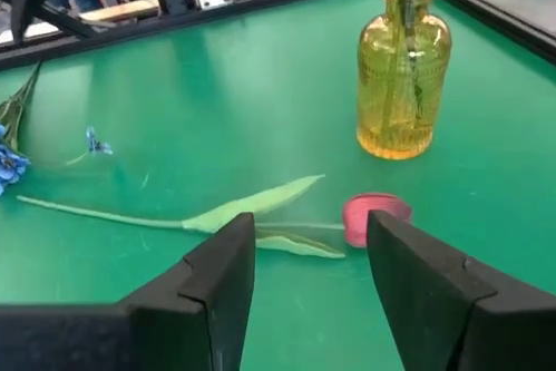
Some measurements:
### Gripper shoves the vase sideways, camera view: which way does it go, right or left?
Right.

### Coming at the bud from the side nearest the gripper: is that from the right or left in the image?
Left.

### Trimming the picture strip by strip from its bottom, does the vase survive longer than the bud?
Yes.

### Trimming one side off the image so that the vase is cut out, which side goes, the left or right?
Right.

